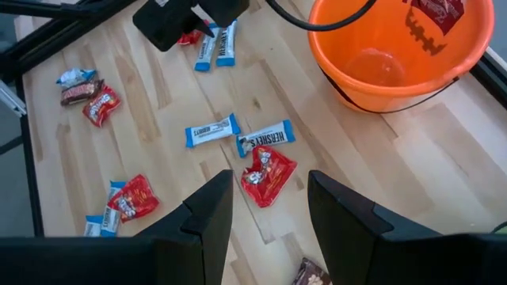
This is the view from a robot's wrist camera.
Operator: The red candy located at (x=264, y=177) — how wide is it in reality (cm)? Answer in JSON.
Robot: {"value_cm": 5.5}
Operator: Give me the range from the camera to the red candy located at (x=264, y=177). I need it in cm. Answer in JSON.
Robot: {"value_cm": 36.8}
